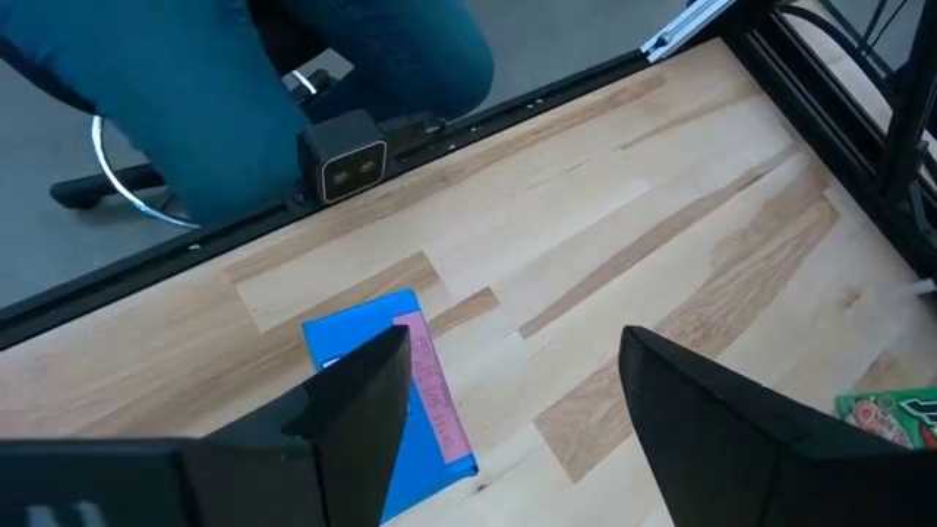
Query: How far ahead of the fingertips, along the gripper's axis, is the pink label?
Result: approximately 5.4 cm
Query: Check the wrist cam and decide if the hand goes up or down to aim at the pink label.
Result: down
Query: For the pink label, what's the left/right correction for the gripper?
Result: left 2.9 cm
